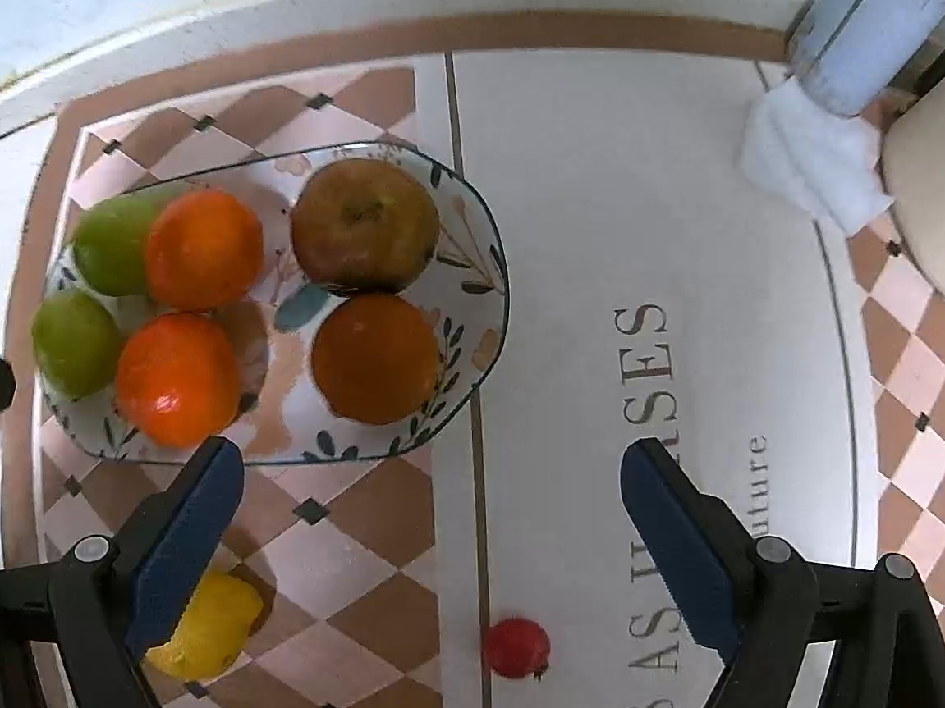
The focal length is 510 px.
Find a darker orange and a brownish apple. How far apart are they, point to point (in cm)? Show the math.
Darker orange: at (377, 358), depth: about 18.9 cm
Brownish apple: at (364, 224), depth: about 20.1 cm
Gap across the image: about 5.3 cm
Depth gap = 20.1 - 18.9 = 1.2 cm
Straight-line distance = sqrt(gap across the image^2 + depth gap^2) = sqrt(5.3^2 + 1.2^2) = 5.4 cm
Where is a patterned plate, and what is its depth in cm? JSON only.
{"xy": [483, 230], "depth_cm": 23.4}
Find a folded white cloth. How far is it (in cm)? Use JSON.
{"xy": [808, 165], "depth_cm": 24.6}
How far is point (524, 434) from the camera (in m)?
0.234
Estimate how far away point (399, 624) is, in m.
0.214
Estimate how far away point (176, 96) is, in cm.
31.2
